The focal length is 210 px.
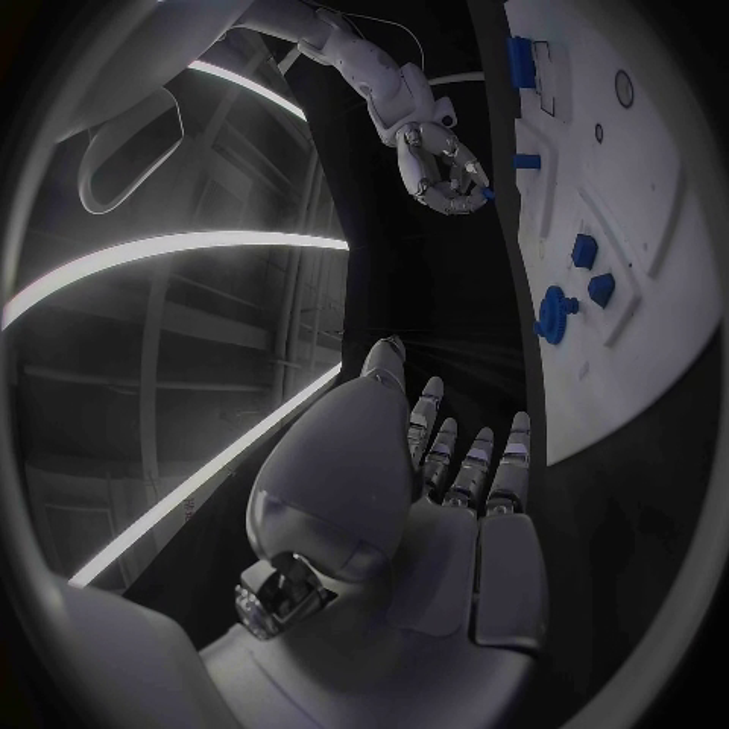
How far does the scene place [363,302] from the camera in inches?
59.17

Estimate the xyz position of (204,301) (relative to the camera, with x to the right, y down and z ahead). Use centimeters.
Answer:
(-166.7, -52.6, 166.5)

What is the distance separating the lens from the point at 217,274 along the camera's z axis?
174.5 cm

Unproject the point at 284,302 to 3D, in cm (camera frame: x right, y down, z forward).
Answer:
(-93.7, -56.7, 216.4)

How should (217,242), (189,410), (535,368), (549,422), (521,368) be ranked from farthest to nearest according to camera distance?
(189,410) → (217,242) → (521,368) → (535,368) → (549,422)

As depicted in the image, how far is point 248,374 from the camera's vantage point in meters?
2.20

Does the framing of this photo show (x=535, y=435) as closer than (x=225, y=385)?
Yes

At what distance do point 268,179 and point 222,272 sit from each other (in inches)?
45.92

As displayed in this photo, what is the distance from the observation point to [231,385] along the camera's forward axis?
2030mm

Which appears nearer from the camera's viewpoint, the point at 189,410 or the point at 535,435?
the point at 535,435

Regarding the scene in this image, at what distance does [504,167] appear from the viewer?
355 millimetres

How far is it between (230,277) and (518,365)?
8.431ft

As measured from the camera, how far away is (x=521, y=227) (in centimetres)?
31.1

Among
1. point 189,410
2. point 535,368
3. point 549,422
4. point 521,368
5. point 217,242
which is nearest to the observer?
point 549,422

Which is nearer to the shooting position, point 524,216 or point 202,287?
point 524,216

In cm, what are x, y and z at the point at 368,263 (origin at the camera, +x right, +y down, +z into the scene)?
(0.3, -63.2, 150.8)

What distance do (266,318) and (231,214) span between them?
3.552 ft

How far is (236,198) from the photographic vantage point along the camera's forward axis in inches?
69.31

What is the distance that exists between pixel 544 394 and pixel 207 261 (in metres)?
2.52

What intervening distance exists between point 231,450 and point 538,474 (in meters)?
1.66

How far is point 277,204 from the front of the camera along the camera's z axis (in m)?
2.23

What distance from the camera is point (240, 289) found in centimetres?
199.8

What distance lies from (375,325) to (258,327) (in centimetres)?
162.2
